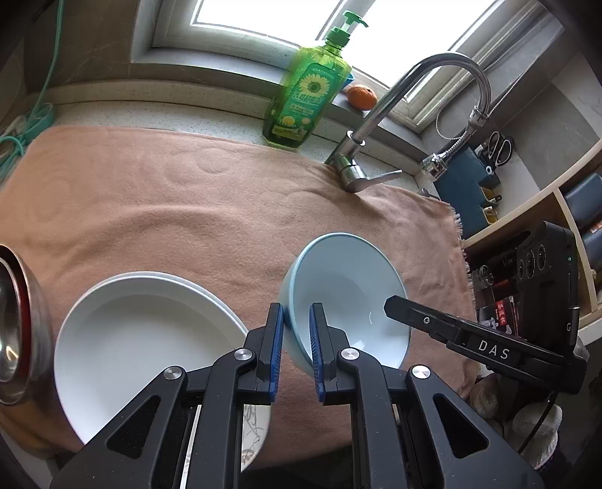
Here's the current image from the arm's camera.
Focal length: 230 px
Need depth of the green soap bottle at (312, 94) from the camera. 30.8 cm from the camera.
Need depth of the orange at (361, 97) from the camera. 42.1 cm from the camera.
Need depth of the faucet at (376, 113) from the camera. 28.7 cm from the camera.
